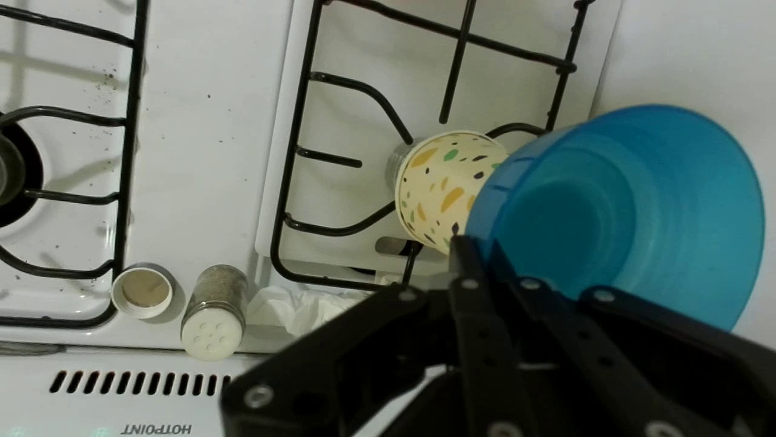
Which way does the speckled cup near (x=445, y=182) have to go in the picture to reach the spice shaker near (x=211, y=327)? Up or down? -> Down.
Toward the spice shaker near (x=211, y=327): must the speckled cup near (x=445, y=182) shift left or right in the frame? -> Left.
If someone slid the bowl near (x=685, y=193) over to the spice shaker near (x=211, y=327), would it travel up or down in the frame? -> Down.
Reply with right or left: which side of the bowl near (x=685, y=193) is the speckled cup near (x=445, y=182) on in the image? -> Left.
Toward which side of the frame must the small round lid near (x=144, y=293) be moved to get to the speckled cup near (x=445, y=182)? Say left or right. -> Right.
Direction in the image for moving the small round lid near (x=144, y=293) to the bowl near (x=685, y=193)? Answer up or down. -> Up.
